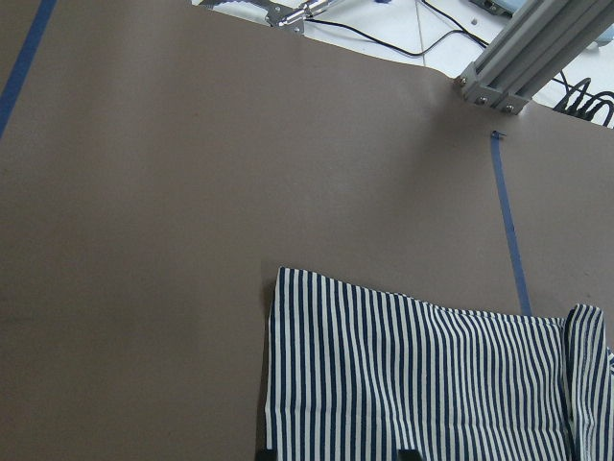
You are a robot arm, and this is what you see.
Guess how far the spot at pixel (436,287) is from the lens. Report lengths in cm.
34.3

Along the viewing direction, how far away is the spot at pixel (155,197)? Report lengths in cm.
30.0

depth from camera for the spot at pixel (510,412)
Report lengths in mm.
317

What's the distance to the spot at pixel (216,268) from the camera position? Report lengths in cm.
29.3

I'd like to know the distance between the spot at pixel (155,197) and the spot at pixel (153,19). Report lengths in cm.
16.5

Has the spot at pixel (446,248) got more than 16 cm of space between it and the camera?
yes

